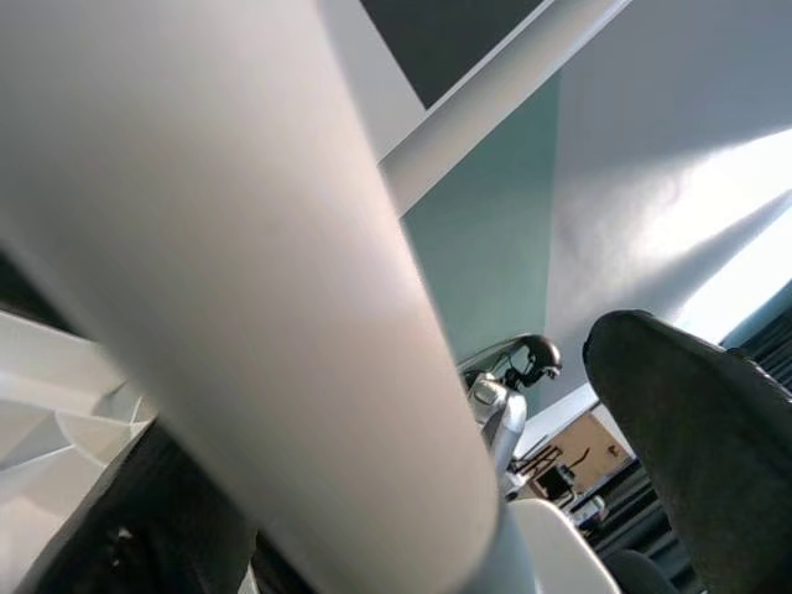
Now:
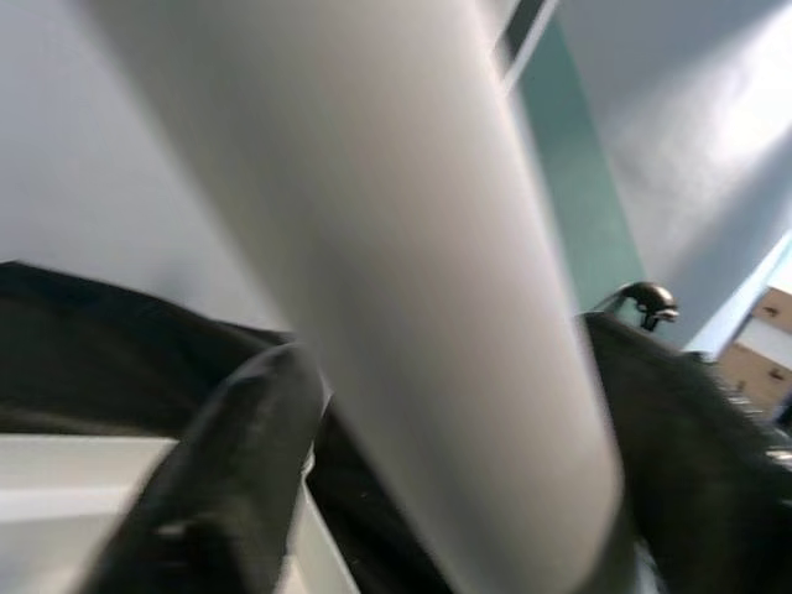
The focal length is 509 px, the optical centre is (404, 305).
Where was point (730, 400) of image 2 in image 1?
on the gripper
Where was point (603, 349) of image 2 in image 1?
on the gripper
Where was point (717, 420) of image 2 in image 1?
on the gripper
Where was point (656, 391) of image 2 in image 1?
on the gripper
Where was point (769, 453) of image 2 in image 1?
on the gripper
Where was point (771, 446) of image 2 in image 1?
on the gripper
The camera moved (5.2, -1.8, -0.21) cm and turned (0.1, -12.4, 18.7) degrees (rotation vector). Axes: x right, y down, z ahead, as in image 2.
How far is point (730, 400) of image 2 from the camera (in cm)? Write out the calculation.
Match in image 1: it moves with the camera, so can't triangulate
Depth ≈ 6.4 cm
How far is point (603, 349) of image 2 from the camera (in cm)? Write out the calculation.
Match in image 1: it moves with the camera, so can't triangulate
Depth ≈ 7.8 cm
